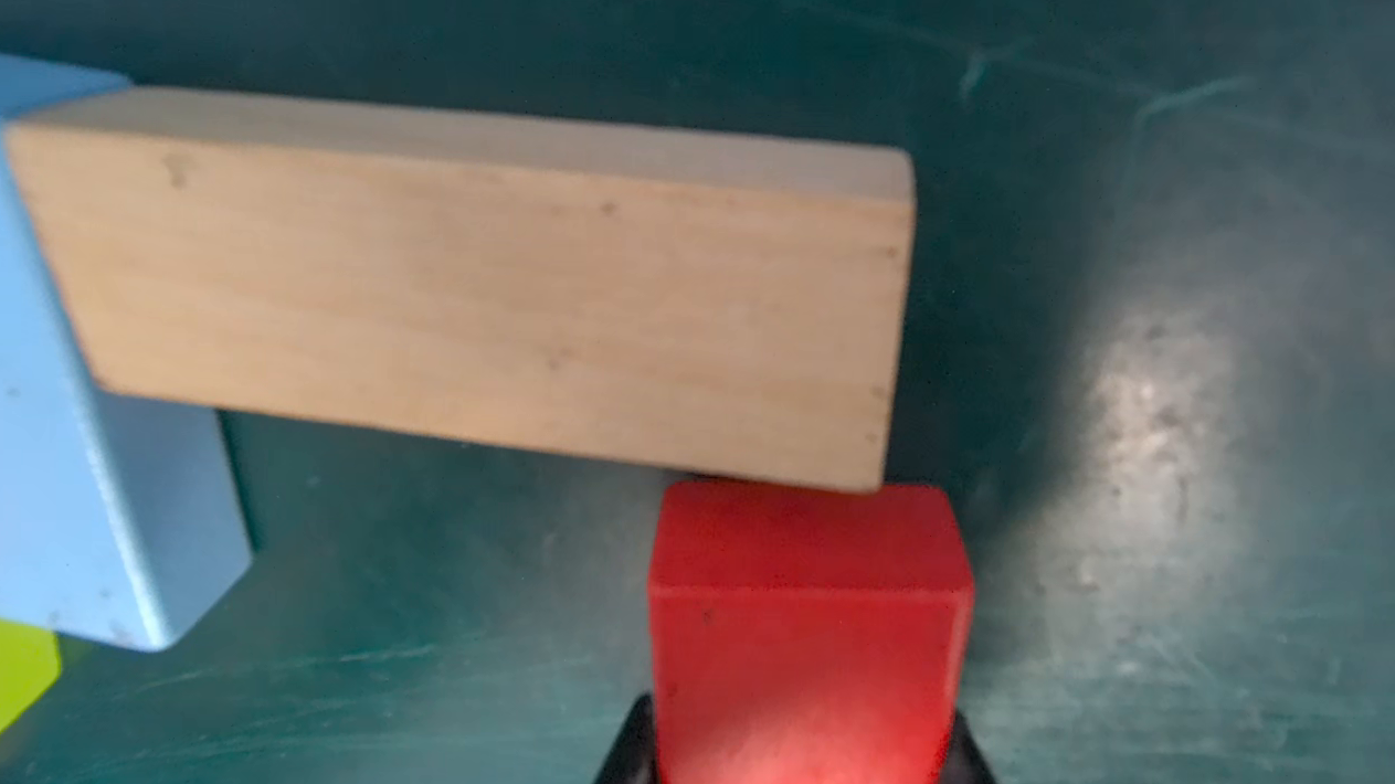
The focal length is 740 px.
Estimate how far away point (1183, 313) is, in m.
0.069
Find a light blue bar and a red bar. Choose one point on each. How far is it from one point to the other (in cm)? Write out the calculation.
Light blue bar: pixel (67, 487), depth ≈ 7.7 cm
Red bar: pixel (811, 593), depth ≈ 6.5 cm
Gap across the image ≈ 7.7 cm
Depth gap = 7.7 - 6.5 = 1.2 cm
Straight-line distance = √(gap across the image² + depth gap²) = √(7.7² + 1.2²) = 7.8 cm
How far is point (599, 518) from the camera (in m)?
0.088
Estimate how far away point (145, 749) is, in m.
0.121
